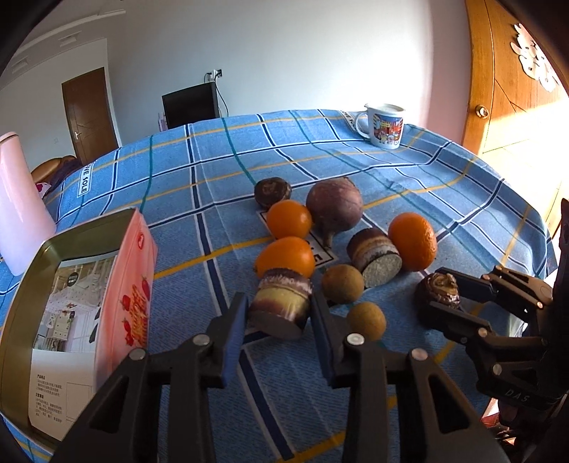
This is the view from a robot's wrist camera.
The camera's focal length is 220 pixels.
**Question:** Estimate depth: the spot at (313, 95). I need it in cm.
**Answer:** About 109.2 centimeters

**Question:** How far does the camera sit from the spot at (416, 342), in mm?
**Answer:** About 110 millimeters

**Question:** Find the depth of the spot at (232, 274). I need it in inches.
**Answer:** About 6.3 inches

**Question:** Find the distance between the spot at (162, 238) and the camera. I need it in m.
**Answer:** About 0.197 meters

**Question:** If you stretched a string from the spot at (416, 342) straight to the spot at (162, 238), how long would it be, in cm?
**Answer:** About 23.5 centimeters

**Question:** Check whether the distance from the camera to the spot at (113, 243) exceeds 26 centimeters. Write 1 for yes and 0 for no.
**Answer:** 0

